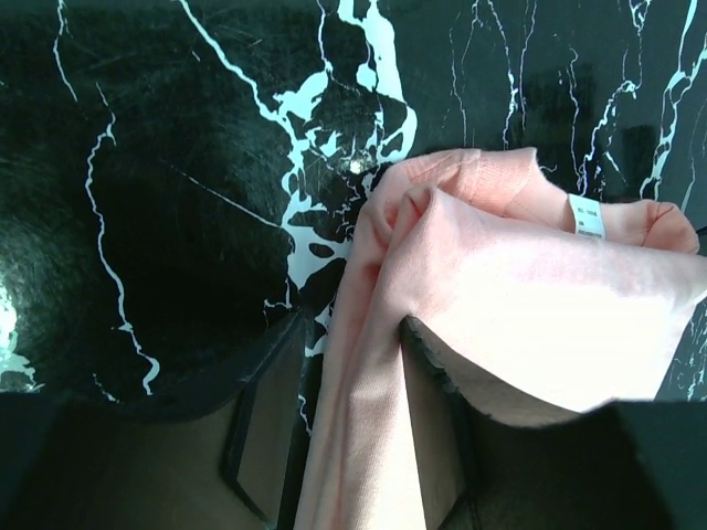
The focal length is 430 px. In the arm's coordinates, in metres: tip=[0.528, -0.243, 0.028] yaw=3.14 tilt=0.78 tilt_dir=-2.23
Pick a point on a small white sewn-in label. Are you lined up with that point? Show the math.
Small white sewn-in label: at (588, 212)
Going straight down, the gripper lands at: (349, 324)
Error right in the image ~ 0.134 m
Error up in the image ~ 0.030 m
Image right, in the arm's axes = (cos(yaw), sin(yaw)) = (cos(3.14), sin(3.14)) = (-1.000, 0.002)
Image up, in the arm's axes = (-sin(yaw), cos(yaw)) = (-0.002, -1.000)
Move = error right * image right + error up * image up = 0.134 * (-1.000, 0.002) + 0.030 * (-0.002, -1.000) = (-0.134, -0.030) m
Goal = tip + move = (0.528, -0.243) + (-0.134, -0.030) = (0.394, -0.273) m
Distance to move = sqrt((-0.134)**2 + (-0.030)**2) = 0.137 m
Lined up (within 0.02 m)? 0.137 >= 0.02, so no
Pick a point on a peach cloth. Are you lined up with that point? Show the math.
Peach cloth: at (576, 319)
Going straight down, the gripper lands at: (349, 324)
Error right in the image ~ 0.100 m
Error up in the image ~ -0.011 m
Image right, in the arm's axes = (cos(yaw), sin(yaw)) = (cos(3.14), sin(3.14)) = (-1.000, 0.002)
Image up, in the arm's axes = (-sin(yaw), cos(yaw)) = (-0.002, -1.000)
Move = error right * image right + error up * image up = 0.100 * (-1.000, 0.002) + (-0.011) * (-0.002, -1.000) = (-0.100, 0.011) m
Goal = tip + move = (0.528, -0.243) + (-0.100, 0.011) = (0.428, -0.232) m
Distance to move = sqrt((-0.100)**2 + 0.011**2) = 0.101 m
Lined up (within 0.02 m)? 0.101 >= 0.02, so no
